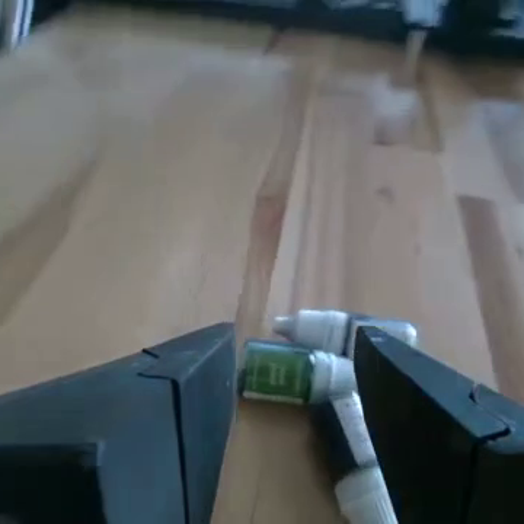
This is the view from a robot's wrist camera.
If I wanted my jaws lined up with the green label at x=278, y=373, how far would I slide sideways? I'd say 0.4 cm to the left.
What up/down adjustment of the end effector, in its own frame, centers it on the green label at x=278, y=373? A correction of 3.2 cm down.
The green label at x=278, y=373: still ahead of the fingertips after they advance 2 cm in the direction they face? yes
